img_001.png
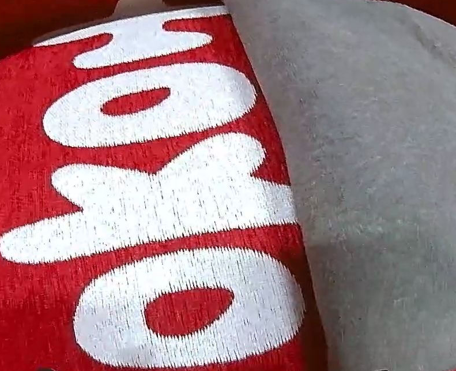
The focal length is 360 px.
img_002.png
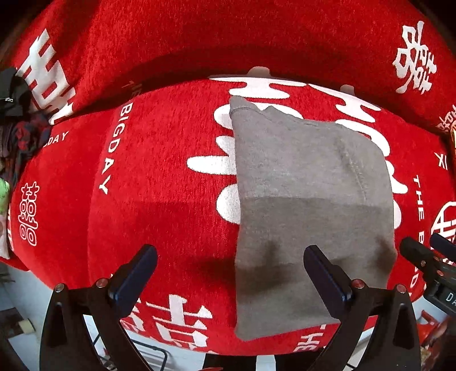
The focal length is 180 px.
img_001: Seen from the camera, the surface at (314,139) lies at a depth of 18.2 cm.
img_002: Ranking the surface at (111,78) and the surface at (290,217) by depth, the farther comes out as the surface at (111,78).
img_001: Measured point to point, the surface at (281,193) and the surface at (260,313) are 7.0 cm apart.
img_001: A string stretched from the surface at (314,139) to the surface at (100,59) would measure 17.1 cm.
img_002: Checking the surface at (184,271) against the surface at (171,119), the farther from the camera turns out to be the surface at (171,119).
